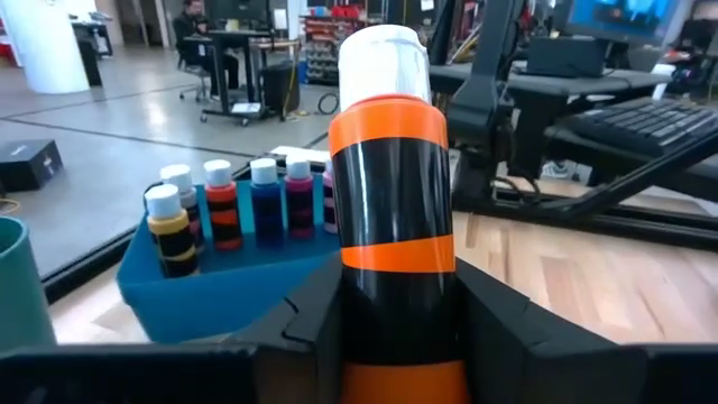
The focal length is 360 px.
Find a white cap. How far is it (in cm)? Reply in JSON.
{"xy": [383, 52], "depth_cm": 9.6}
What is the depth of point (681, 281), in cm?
39.8
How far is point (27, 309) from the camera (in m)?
0.216
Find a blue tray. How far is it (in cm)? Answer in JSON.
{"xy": [191, 308], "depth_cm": 28.4}
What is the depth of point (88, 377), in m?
0.036
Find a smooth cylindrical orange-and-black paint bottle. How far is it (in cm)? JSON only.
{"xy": [387, 129], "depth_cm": 8.8}
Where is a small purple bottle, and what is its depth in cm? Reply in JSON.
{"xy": [297, 180], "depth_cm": 42.1}
